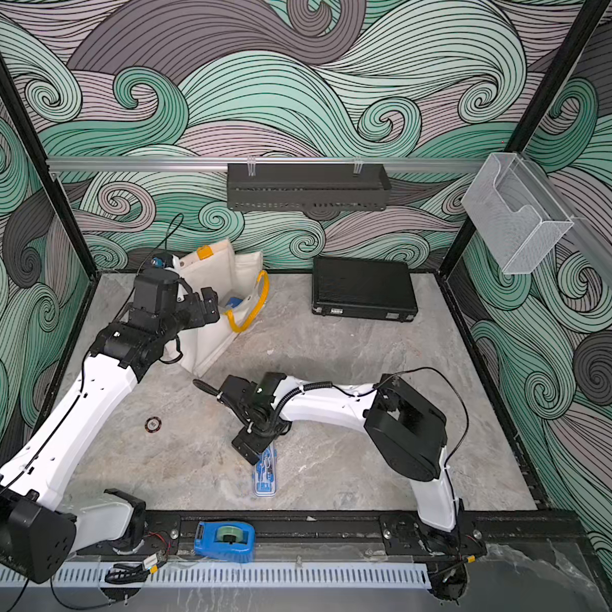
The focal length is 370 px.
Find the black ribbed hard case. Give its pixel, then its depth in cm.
(339, 279), 113.1 cm
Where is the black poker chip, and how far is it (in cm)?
(153, 424), 90.0 cm
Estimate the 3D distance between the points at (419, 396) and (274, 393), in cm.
22.7
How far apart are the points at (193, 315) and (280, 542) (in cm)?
49.2
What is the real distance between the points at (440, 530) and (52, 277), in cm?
107.1
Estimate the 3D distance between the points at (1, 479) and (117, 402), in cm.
14.4
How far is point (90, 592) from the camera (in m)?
0.690
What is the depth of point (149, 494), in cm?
80.3
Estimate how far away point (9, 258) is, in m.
0.865
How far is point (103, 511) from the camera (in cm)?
56.7
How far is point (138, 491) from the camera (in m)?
0.809
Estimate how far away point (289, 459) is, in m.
0.852
